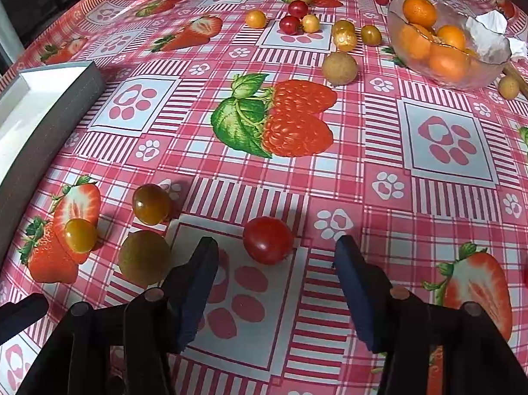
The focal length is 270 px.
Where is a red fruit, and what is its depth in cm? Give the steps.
Pixel: (290, 133)
Endpoints: (262, 134), (331, 134)
Size in pixels = 331 - 262 = 69 px
Physical size ≈ 4.4 cm
Depth = focal length * physical size / size in pixels = 270 * 4.4 / 69 = 17.2 cm
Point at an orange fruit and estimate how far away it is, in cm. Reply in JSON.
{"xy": [417, 8], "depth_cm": 18.5}
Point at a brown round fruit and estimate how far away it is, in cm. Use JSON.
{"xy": [151, 200], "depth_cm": 12.7}
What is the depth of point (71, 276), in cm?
12.0
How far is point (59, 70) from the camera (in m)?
0.213
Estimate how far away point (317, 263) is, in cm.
12.2
